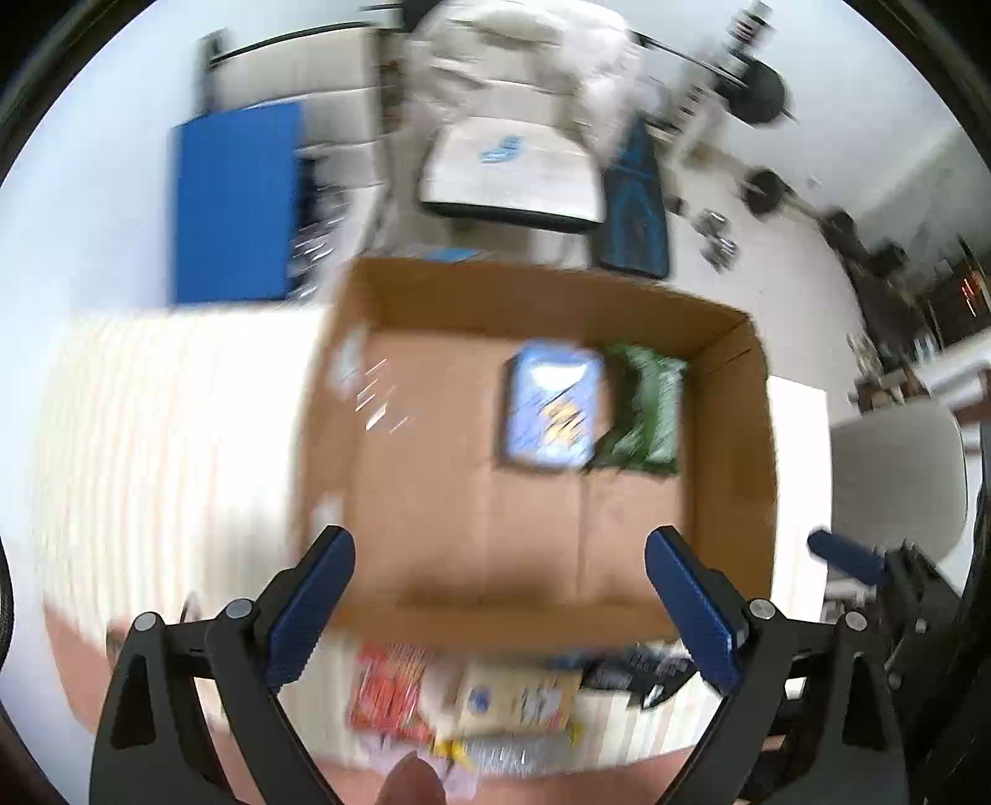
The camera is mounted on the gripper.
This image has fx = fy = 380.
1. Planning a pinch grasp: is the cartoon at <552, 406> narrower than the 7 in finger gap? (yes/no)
Yes
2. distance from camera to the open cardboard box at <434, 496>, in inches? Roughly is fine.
Roughly 12 in
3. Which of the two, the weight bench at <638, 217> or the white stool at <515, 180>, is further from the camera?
The weight bench
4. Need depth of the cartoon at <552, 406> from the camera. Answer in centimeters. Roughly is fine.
Roughly 30 cm
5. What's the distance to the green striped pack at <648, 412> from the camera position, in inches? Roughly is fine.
Roughly 12 in
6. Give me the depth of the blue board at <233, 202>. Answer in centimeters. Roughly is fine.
Roughly 50 cm
